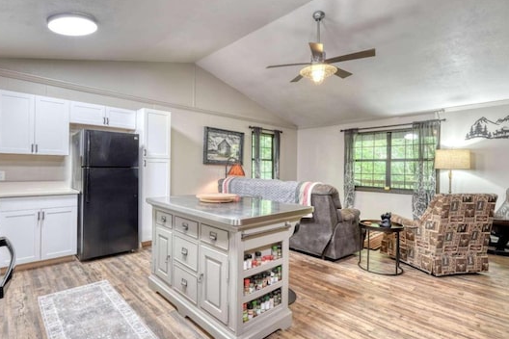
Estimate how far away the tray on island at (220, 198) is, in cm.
241.0
